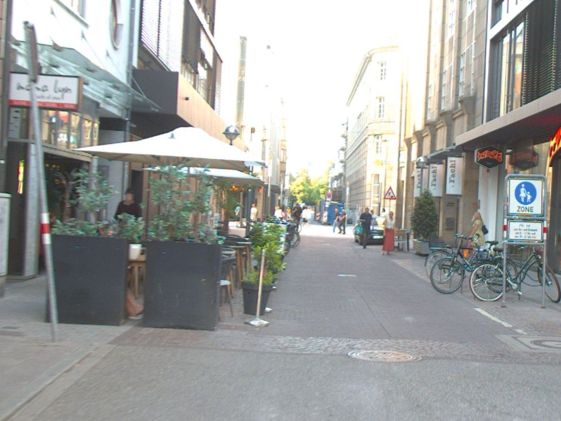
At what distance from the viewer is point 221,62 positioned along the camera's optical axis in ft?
136

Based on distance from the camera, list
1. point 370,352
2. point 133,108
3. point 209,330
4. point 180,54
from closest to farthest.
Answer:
point 370,352 < point 209,330 < point 133,108 < point 180,54

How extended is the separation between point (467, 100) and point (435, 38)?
46.0ft

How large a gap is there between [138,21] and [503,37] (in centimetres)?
1303

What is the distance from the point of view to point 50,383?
277 inches

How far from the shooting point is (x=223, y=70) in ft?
139

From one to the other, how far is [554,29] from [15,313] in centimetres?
1642

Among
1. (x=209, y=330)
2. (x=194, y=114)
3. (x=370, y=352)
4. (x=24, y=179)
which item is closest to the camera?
(x=370, y=352)

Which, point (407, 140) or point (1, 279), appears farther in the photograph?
point (407, 140)

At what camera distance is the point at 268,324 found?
10.9m

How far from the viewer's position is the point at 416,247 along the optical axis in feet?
105

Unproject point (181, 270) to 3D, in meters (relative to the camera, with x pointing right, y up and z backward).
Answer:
(-1.18, -0.68, -9.99)

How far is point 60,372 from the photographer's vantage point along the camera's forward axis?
7.35m

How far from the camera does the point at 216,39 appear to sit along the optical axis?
3831 cm

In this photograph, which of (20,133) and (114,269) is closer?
(114,269)

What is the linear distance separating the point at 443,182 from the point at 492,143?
10.4m

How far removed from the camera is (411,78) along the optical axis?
185 ft

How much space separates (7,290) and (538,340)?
8.02 m

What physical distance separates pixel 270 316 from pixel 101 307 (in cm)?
292

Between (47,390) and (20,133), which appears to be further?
(20,133)

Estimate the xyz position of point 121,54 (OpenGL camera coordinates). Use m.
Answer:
(-3.81, 3.58, -20.30)

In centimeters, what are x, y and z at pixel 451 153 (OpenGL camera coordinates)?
(700, 221, -3351)

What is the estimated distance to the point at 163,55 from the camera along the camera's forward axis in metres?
24.9
